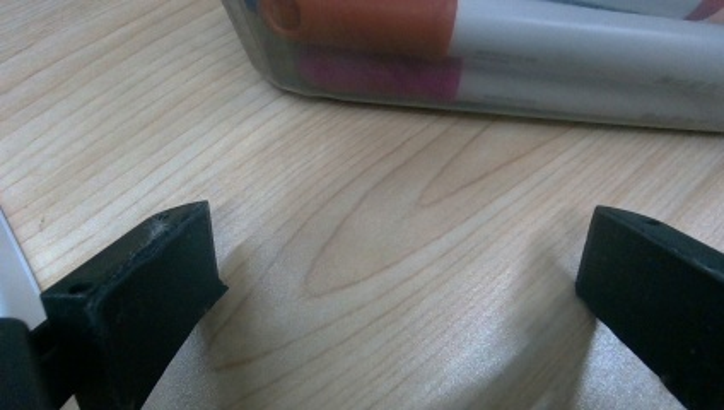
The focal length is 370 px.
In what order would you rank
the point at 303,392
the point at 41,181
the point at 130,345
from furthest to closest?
the point at 41,181, the point at 303,392, the point at 130,345

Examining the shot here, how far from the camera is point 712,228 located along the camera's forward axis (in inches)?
4.19

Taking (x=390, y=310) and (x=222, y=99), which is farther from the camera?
(x=222, y=99)

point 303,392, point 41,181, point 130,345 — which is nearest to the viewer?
point 130,345

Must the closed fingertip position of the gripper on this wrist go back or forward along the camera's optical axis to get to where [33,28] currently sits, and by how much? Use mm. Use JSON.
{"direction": "forward", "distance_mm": 22}

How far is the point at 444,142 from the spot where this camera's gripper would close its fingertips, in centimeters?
3.2

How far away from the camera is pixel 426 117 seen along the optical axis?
121 mm

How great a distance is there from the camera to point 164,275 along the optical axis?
2.66 inches

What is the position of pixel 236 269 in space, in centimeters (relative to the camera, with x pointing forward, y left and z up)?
(10.0, 3.4, -1.7)

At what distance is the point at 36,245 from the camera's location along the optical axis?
10.2 centimetres

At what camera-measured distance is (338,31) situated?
0.092 metres

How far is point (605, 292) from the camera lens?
0.080 m

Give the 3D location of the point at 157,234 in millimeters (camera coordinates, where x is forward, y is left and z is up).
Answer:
(69, 38, -6)

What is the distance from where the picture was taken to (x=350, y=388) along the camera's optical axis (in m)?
0.089

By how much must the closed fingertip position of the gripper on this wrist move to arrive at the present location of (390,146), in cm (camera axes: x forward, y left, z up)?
(0.3, 0.1, 2.6)

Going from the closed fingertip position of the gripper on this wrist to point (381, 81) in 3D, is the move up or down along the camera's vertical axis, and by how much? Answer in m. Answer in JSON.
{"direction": "up", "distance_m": 0.043}

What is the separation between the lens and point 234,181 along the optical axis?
0.363ft

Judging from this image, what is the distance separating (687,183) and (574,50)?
59mm

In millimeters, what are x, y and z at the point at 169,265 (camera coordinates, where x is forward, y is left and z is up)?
(69, 36, -11)

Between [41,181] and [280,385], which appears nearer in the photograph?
[280,385]

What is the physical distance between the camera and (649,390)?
0.090m

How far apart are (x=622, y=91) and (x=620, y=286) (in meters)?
0.061

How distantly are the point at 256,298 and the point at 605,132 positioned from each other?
0.119 m

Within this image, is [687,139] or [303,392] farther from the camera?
[687,139]

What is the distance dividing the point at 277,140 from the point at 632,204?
0.358 feet

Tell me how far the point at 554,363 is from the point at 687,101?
0.275 ft

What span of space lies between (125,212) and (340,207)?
6.2cm
